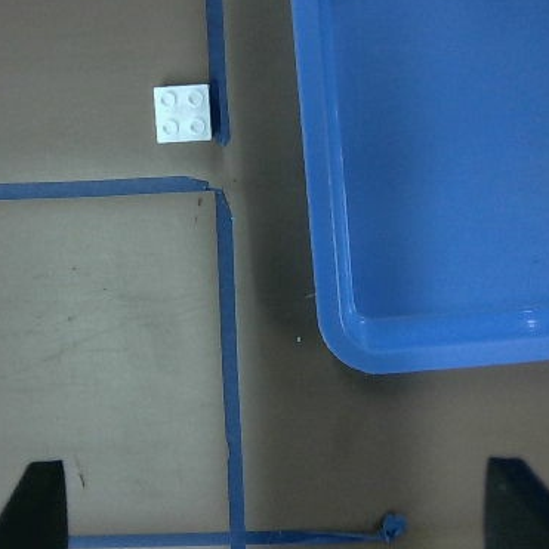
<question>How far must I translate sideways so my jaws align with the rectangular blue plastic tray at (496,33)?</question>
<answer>144 mm right.</answer>
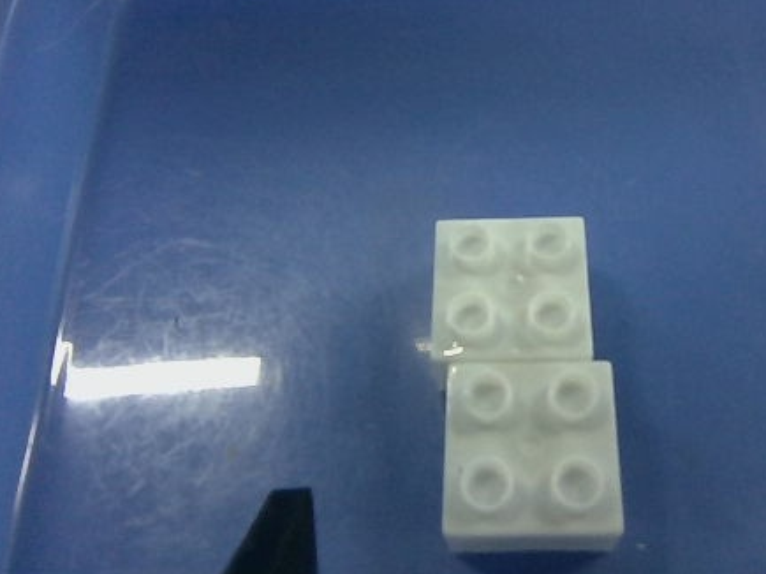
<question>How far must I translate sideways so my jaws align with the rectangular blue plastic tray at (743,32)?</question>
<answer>56 mm right.</answer>
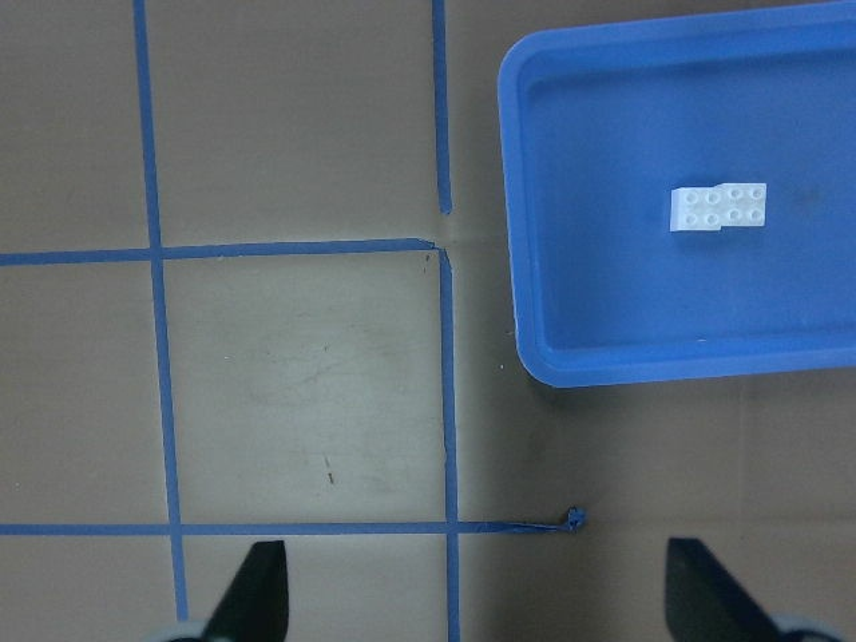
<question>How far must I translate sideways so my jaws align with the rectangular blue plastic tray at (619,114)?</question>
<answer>132 mm right.</answer>
